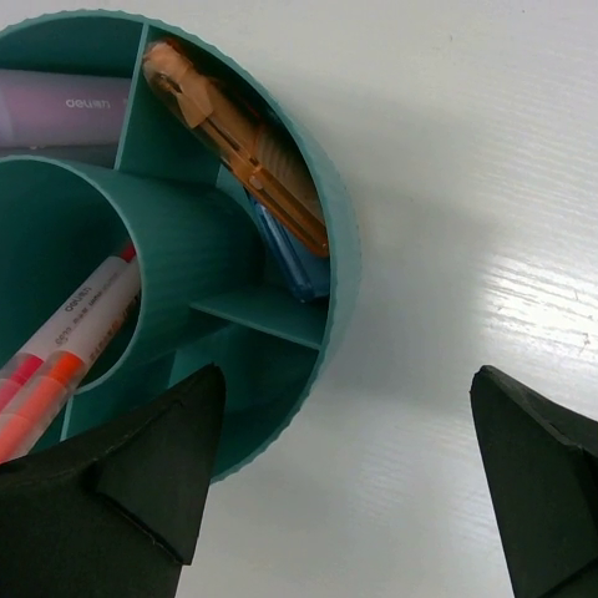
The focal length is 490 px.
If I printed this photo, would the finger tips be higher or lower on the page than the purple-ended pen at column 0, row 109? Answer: lower
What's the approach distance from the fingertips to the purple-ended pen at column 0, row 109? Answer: approximately 61 millimetres
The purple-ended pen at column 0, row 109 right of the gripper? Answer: no
